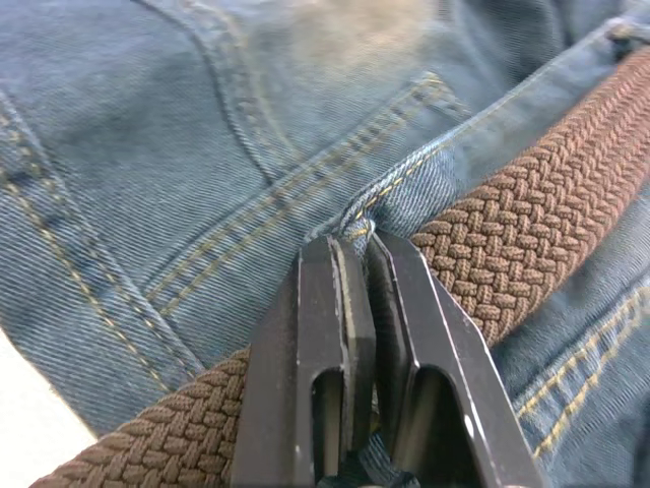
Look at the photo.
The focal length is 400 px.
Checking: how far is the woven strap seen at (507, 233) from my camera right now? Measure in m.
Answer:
0.089 meters
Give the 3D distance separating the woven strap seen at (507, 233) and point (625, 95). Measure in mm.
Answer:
75 millimeters
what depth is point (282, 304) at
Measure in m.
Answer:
0.067 meters
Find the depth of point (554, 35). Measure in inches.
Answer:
5.9 inches
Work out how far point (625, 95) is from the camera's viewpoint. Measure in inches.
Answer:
4.8 inches
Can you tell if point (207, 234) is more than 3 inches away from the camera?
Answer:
Yes
